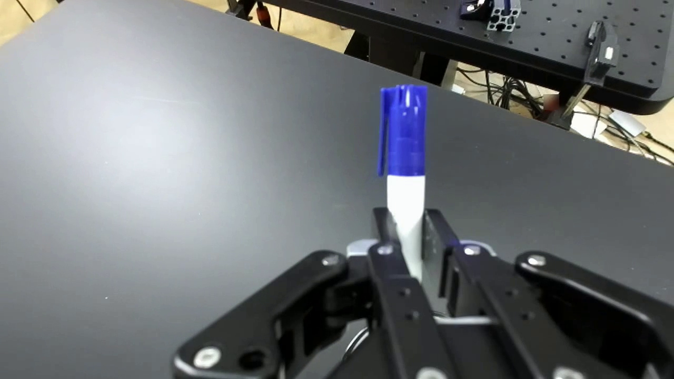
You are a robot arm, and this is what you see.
Operator: Let me know the depth of the slim white-and-blue marker at (405, 181). In centimeters, please.
Robot: 16.4
Operator: Let me know the depth of pixel (216, 135). In centimeters, please.
Robot: 41.5
Operator: Let me know the depth of pixel (103, 211). In centimeters, please.
Robot: 37.6
Operator: Let me know the depth of pixel (172, 117). In centimeters, please.
Robot: 43.2
Operator: Let me know the depth of pixel (598, 17). In centimeters, please.
Robot: 47.1
Operator: Let me know the depth of pixel (80, 37). In centimeters, please.
Robot: 50.9
Operator: Does the gap between the lens and pixel (9, 198) exceed 30 cm?
Robot: yes
